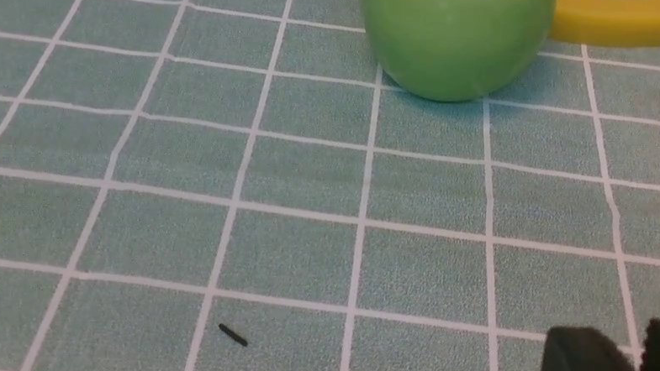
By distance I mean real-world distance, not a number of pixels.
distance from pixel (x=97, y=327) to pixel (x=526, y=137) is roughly 186 mm
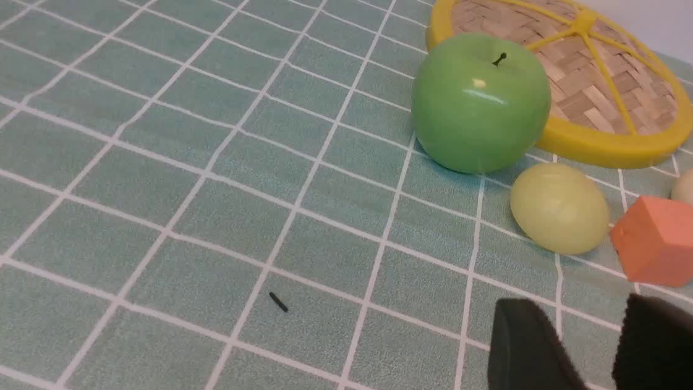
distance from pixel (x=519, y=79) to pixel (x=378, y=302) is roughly 139 mm
